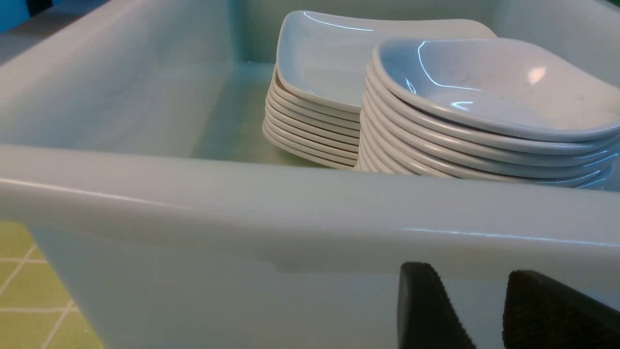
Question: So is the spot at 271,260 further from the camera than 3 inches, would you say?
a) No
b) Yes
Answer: b

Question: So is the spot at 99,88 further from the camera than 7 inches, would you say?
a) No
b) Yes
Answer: b

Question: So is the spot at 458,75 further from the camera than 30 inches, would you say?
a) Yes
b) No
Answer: b

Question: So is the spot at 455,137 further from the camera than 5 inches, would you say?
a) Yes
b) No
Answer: a

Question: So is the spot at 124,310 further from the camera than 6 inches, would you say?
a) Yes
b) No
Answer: a

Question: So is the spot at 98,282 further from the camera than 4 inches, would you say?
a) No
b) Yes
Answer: b

